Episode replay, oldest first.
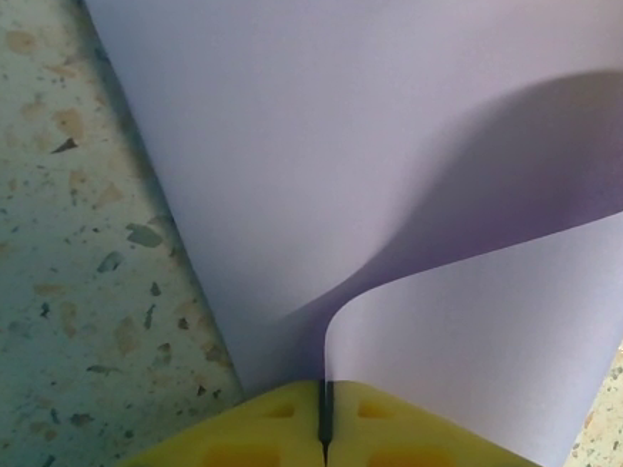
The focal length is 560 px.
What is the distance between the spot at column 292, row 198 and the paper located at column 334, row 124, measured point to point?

0.014 meters

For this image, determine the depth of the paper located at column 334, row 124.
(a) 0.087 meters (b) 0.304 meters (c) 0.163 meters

(a)

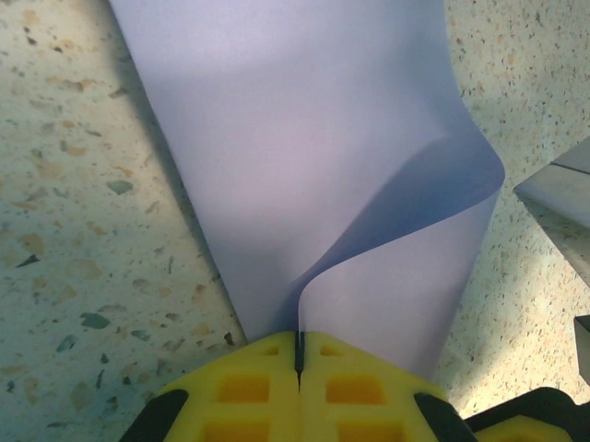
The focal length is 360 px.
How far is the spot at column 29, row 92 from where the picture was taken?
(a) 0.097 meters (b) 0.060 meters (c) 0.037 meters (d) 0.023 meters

(b)

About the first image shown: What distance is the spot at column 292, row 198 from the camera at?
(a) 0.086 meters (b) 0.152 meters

(a)

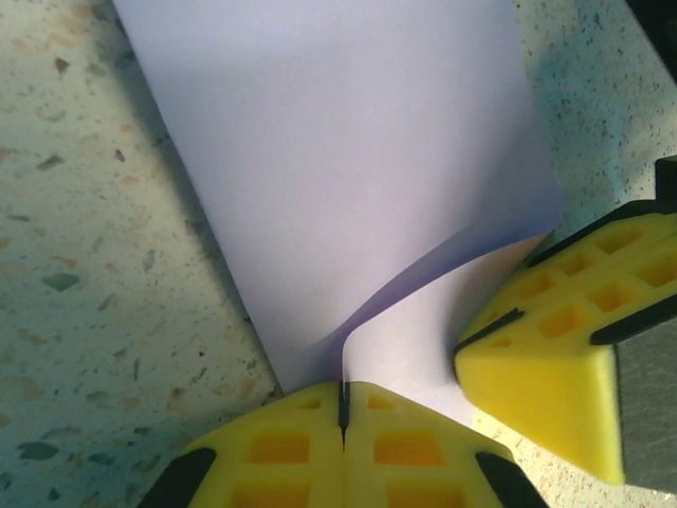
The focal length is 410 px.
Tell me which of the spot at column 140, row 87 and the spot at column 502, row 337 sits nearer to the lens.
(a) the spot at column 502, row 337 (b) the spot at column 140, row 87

(b)

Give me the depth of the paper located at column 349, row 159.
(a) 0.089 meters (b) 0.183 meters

(a)

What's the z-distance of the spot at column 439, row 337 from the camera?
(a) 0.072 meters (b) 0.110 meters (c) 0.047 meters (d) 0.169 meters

(b)

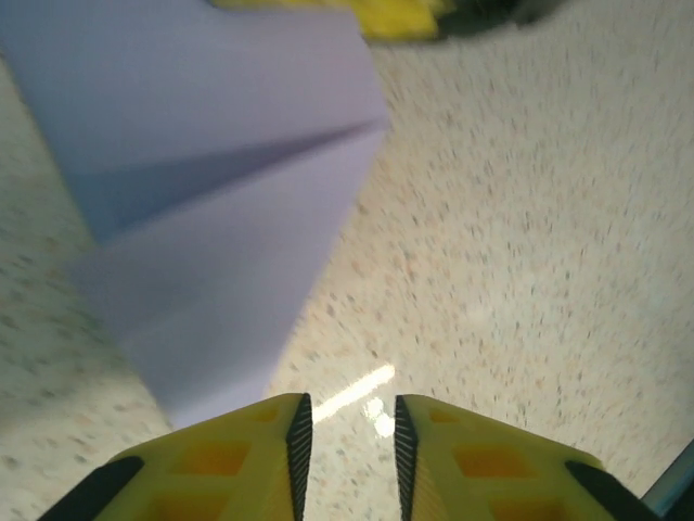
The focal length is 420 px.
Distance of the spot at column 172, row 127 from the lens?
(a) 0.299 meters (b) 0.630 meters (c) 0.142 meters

(c)

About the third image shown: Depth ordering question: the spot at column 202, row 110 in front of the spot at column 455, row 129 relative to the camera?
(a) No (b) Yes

(b)

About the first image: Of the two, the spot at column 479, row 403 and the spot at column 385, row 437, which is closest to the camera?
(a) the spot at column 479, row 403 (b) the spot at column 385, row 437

(b)

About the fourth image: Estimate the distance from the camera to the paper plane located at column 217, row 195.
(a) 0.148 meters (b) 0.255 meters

(a)

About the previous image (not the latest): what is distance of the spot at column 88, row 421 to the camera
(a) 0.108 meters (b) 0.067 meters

(b)

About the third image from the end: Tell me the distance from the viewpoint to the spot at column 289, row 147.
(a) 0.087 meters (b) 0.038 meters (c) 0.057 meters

(a)

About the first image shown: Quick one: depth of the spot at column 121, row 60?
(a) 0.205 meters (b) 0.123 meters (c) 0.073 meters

(c)

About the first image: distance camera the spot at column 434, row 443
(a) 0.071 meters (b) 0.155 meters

(a)

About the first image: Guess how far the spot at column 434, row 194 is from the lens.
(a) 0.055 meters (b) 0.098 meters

(b)

